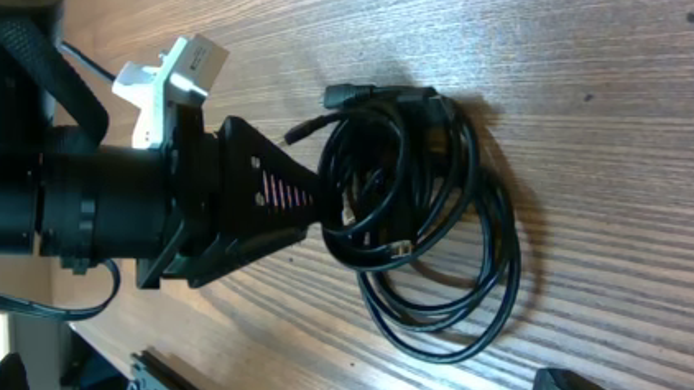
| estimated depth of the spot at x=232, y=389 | 47.8 cm |
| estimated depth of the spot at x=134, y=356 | 59.6 cm |
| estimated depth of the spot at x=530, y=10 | 26.6 cm |
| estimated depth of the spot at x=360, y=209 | 32.3 cm |
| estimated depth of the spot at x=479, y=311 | 29.6 cm |
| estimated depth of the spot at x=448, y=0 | 29.7 cm |
